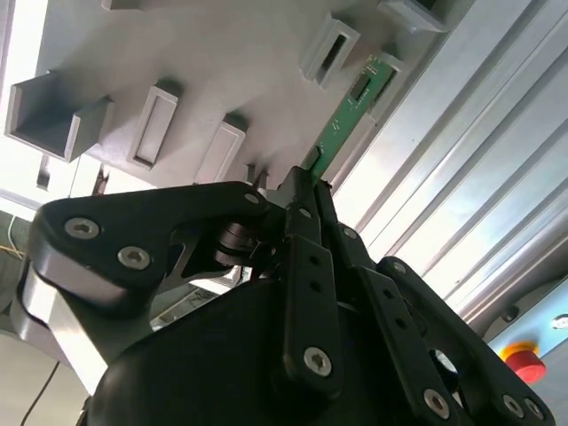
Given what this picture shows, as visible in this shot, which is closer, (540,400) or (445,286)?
(540,400)

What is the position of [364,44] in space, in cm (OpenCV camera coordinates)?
(5.0, -10.2, 21.6)

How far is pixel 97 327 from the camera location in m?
0.069

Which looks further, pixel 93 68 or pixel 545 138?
pixel 545 138

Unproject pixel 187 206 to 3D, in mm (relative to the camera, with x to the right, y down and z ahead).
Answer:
(-26, -1, 98)

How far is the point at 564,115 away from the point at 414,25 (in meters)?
0.136

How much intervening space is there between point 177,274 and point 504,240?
11.79 inches

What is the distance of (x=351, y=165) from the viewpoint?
0.868 ft

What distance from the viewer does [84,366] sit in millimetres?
68

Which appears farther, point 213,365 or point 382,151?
point 382,151

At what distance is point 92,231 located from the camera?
75 mm

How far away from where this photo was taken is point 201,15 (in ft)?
0.676

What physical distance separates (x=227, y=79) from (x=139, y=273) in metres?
0.181

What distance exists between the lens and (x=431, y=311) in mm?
109

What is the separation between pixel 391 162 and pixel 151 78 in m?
0.177

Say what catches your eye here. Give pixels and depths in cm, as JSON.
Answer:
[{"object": "grey holder plate", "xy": [231, 61], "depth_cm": 22.0}]

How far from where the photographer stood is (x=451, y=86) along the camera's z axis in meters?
0.234

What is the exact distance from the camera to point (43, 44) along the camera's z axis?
21.3 centimetres
